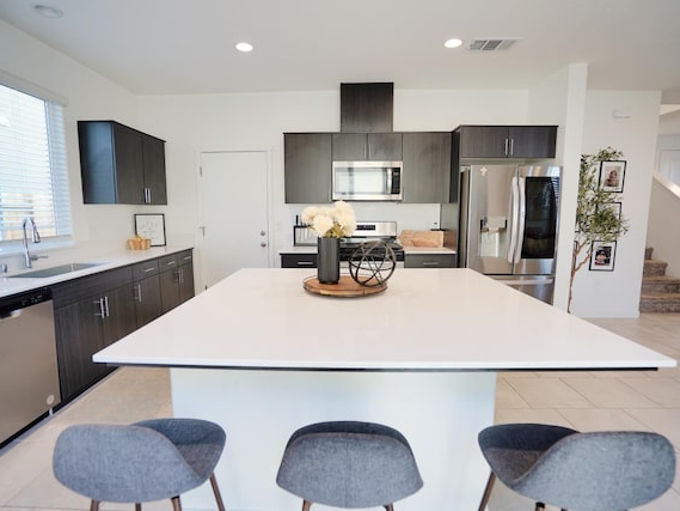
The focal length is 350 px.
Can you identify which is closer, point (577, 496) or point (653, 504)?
point (577, 496)

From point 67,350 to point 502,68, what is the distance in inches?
173

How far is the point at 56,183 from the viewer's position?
3000 millimetres

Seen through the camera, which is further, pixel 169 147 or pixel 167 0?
pixel 169 147

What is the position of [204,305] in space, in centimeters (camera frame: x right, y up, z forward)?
(-62, -23, 159)

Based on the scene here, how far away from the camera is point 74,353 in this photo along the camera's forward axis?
2.40 meters

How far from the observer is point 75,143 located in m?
3.16

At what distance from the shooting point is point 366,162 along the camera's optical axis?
389 centimetres

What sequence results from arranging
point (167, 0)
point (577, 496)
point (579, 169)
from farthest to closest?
1. point (579, 169)
2. point (167, 0)
3. point (577, 496)

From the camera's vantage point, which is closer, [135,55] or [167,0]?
[167,0]

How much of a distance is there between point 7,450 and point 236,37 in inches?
124

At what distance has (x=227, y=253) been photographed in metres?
4.34

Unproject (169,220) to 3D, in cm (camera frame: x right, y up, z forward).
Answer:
(-213, 43, 431)

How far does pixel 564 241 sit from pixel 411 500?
3.12 m

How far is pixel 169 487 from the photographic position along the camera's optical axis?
2.87 feet

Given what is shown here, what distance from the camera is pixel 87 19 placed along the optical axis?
8.07 feet

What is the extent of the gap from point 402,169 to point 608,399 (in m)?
2.67

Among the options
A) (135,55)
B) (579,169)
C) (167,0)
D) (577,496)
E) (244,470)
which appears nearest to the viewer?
(577,496)

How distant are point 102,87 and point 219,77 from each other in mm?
1183

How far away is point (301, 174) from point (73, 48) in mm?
2251

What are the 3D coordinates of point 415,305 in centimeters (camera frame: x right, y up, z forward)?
(34, -23, 162)

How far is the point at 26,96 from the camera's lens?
2.71 m

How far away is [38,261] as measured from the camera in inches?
110
